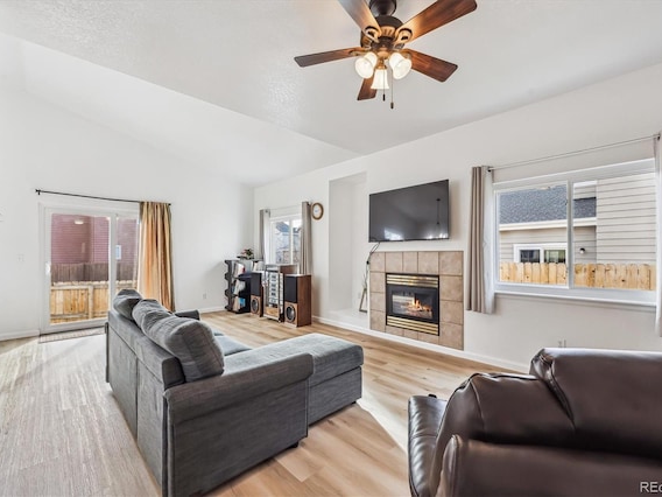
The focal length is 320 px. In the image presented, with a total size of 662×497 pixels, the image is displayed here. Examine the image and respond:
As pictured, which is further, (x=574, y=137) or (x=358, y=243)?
(x=358, y=243)

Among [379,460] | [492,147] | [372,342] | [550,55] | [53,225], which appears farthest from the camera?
[53,225]

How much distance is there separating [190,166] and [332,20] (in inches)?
201

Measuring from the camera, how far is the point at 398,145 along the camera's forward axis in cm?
423

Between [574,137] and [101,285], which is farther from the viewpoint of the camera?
[101,285]

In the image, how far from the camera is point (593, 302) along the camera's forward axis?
270 cm

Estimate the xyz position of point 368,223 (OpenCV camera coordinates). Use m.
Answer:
(0.56, -0.37, 4.60)

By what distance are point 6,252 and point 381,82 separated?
5.57 metres

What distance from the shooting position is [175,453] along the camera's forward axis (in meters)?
1.51

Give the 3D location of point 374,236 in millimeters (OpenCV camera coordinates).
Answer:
(634, -175, 4486)

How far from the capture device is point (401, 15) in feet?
6.54

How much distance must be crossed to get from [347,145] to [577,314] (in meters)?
3.19

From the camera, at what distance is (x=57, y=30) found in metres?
2.22

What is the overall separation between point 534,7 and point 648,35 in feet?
3.14

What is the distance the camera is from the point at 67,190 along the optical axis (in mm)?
5083

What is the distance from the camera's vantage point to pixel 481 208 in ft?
10.8

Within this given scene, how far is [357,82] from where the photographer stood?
8.97 ft

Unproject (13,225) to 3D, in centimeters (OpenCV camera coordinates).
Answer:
(-447, -32, 465)

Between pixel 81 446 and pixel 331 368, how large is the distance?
1.66 meters

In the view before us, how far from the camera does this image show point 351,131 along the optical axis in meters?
3.78

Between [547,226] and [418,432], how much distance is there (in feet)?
9.36

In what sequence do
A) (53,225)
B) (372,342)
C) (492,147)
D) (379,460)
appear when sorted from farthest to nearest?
(53,225) → (372,342) → (492,147) → (379,460)

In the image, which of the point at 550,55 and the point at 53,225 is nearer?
the point at 550,55
